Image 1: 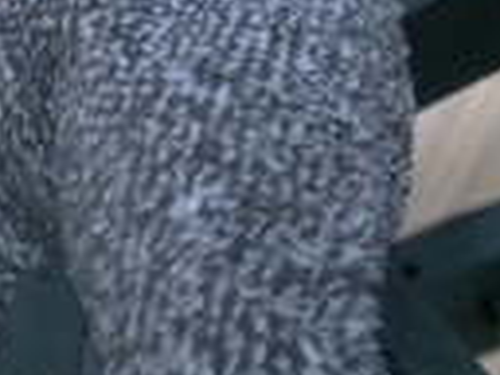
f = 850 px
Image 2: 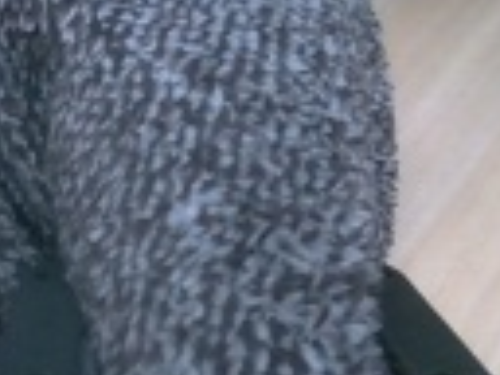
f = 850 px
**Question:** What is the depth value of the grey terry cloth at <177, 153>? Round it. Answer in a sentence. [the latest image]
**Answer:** I'd say 0.08 meters.

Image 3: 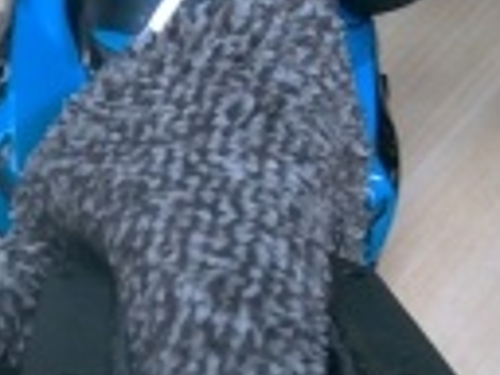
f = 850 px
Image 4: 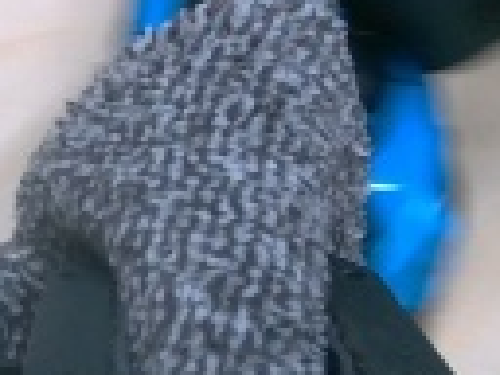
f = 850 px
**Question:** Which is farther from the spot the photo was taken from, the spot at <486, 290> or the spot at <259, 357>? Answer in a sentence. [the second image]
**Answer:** The spot at <486, 290> is the farther one.

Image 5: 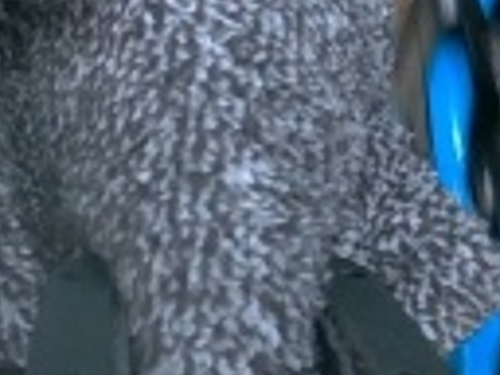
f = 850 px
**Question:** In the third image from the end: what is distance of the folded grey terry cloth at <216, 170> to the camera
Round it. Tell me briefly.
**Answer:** Approximately 0.09 meters.

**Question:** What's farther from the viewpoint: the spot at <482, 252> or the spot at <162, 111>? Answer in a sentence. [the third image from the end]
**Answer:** I'd go with the spot at <482, 252>.

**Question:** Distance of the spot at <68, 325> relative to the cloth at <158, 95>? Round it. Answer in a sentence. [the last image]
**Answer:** That's roughly 0.03 meters.

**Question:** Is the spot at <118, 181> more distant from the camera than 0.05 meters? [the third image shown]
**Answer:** yes

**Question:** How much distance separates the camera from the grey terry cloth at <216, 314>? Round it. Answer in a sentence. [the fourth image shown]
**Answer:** That's 0.08 meters.

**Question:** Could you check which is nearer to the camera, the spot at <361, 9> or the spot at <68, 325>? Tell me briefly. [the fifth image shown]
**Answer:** The spot at <68, 325>, I think.

